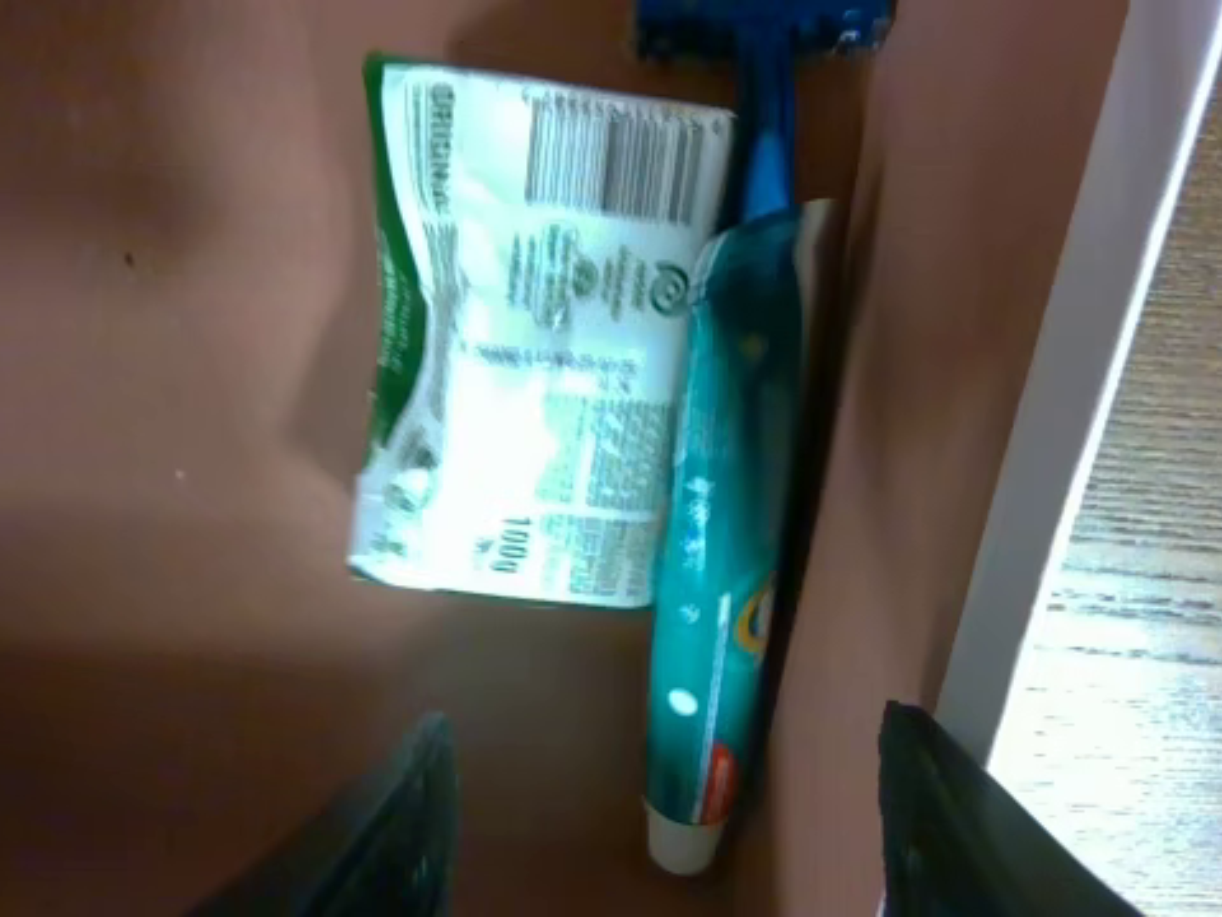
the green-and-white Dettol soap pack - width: 4.8 cm
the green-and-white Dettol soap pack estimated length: 8.1 cm
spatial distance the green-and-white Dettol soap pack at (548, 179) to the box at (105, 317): 9.5 cm
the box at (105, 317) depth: 15.6 cm
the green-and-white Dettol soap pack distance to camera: 12.2 cm
